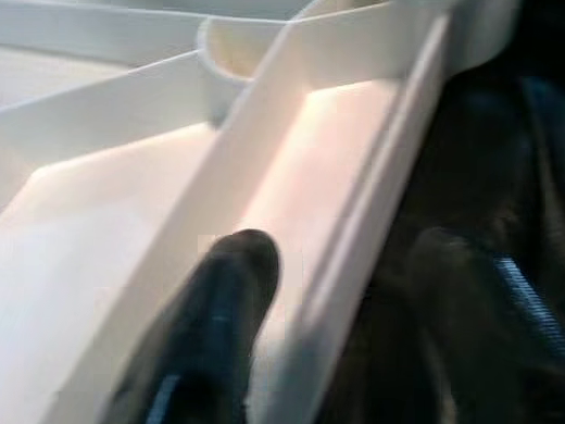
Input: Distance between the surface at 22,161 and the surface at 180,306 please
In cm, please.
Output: Around 17.3 cm, point to point.
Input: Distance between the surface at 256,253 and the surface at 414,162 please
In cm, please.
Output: Around 7.8 cm, point to point.
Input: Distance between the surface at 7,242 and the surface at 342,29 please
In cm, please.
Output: Around 16.1 cm, point to point.
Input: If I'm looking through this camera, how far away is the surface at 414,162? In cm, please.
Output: The surface at 414,162 sits about 14.5 cm away.
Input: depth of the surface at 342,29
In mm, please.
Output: Somewhere near 154 mm.
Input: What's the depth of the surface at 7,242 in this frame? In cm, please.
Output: I'd estimate 18.8 cm.
